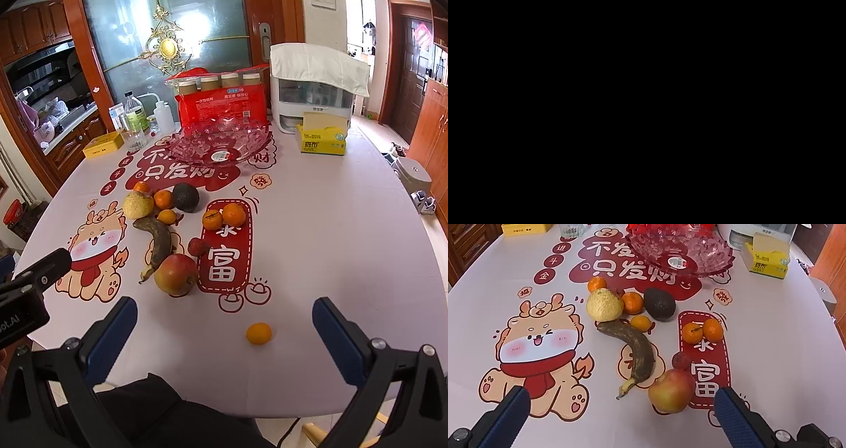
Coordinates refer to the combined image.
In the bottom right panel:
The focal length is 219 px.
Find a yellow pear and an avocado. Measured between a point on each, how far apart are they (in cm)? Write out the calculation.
Yellow pear: at (604, 306), depth ~ 37.1 cm
Avocado: at (659, 303), depth ~ 39.2 cm
Offset in the image plane ~ 9.9 cm
Depth offset = 39.2 - 37.1 = 2.1 cm
Total distance = sqrt(offset in the image plane**2 + depth offset**2) = sqrt(9.9**2 + 2.1**2) = 10.1 cm
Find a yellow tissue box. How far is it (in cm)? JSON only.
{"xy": [767, 259], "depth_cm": 50.3}
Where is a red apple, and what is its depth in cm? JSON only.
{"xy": [672, 391], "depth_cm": 28.0}
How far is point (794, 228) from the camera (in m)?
0.491
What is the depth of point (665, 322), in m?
0.426
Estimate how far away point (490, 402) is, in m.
0.315
